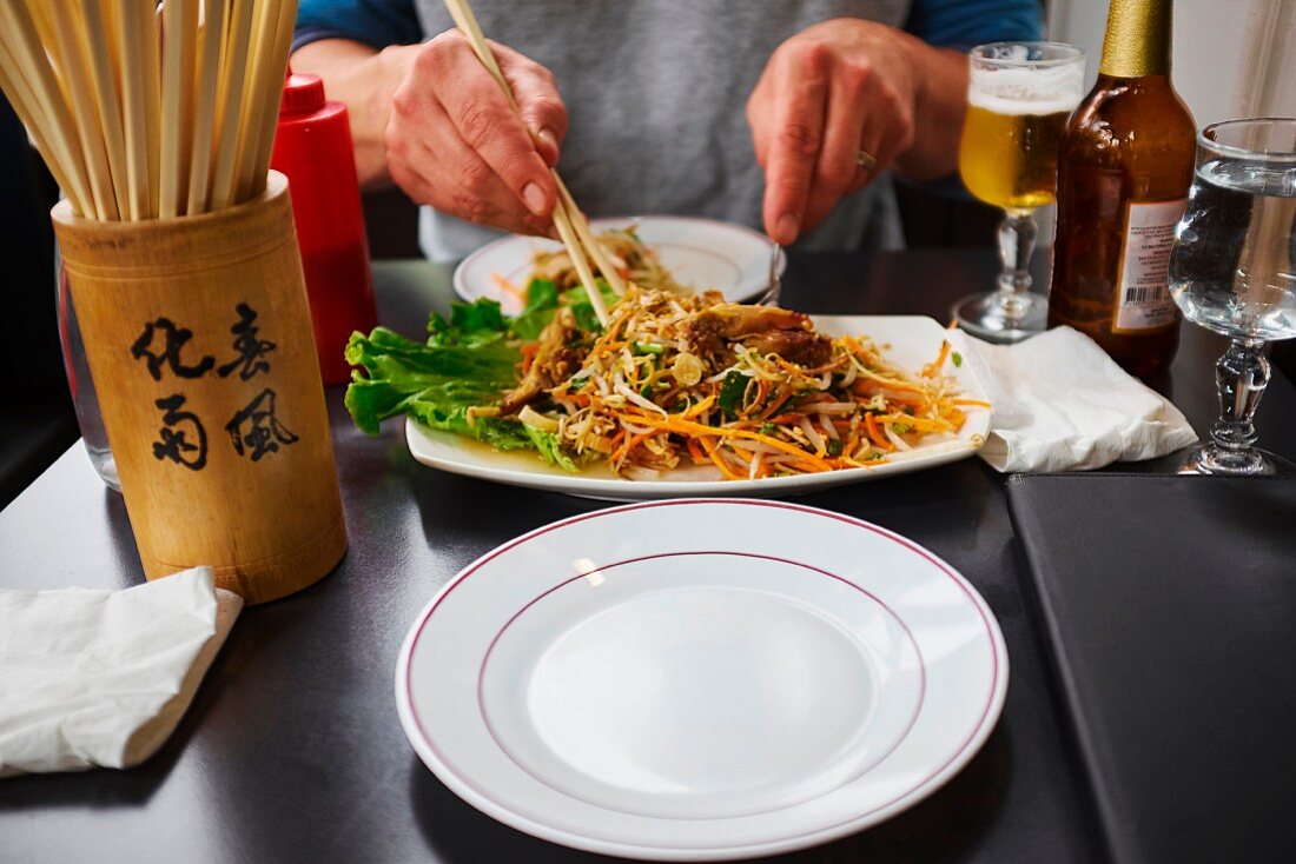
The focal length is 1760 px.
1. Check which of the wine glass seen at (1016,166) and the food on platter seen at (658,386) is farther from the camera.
the wine glass
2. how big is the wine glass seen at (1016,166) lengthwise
15.9 cm
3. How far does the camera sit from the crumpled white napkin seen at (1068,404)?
80.5 cm
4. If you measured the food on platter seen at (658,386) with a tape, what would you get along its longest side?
29.0 cm
